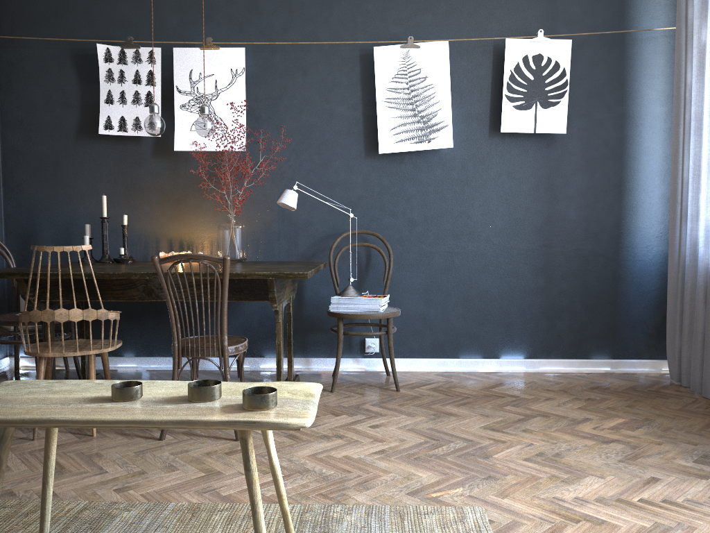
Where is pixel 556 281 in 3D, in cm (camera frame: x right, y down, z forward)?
(130, 3, 398)

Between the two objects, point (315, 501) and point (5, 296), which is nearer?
point (315, 501)

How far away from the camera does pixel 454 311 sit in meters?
4.02

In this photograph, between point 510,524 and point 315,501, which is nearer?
point 510,524

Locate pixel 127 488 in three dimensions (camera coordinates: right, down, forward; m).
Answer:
(-0.81, 0.75, 2.17)

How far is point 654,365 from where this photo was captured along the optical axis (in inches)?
156

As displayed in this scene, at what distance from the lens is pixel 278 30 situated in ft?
12.9

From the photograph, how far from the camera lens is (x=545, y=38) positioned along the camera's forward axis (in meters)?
3.77

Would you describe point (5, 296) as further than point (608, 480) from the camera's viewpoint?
Yes

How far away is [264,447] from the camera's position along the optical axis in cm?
259

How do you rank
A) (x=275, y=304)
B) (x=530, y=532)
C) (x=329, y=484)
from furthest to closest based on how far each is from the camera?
(x=275, y=304)
(x=329, y=484)
(x=530, y=532)

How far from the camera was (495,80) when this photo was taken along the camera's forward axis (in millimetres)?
3905

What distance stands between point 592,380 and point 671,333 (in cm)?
55

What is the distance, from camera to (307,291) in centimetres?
405

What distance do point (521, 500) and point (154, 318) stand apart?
2.81 m

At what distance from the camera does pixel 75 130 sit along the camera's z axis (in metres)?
4.02

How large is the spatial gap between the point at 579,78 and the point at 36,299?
11.0 ft

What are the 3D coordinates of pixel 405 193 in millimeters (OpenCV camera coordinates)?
(329, -536, 3973)

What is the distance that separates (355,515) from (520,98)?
281 centimetres

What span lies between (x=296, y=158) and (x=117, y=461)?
7.31 feet

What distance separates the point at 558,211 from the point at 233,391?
3090 mm

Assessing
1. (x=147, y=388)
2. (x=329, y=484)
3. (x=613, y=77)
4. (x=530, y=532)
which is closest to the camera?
(x=147, y=388)

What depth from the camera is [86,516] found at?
1.95m
